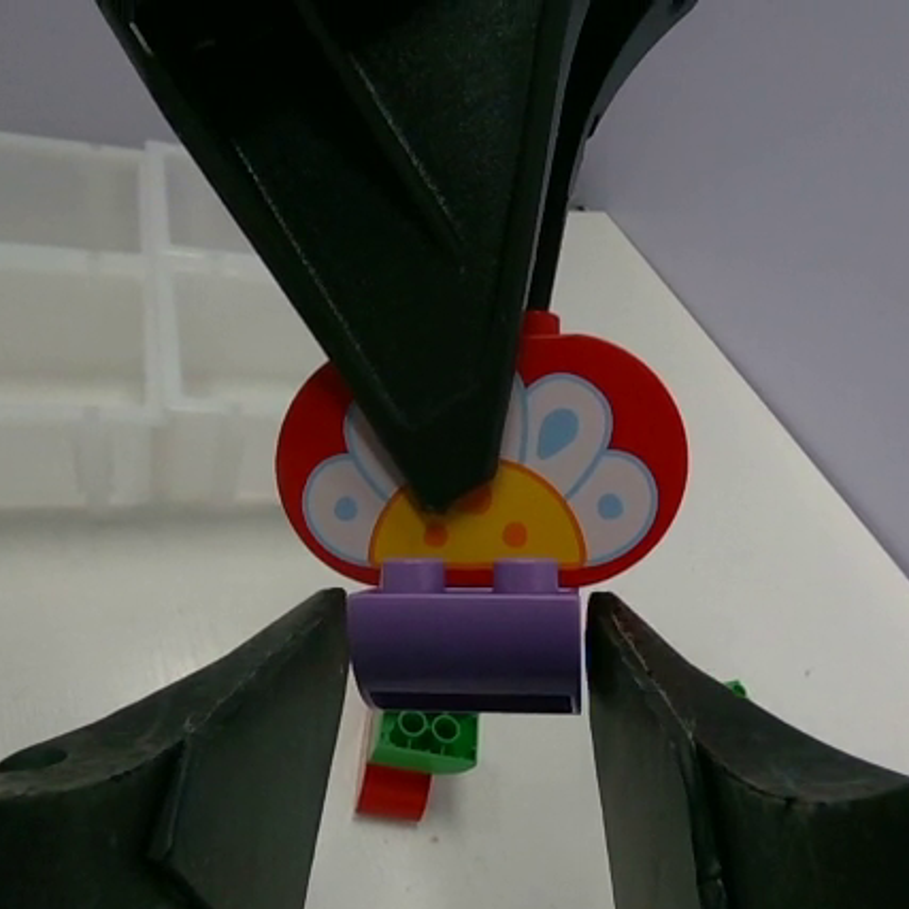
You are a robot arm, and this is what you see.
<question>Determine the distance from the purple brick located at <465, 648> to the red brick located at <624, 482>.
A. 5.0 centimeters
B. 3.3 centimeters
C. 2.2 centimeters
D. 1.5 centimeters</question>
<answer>B</answer>
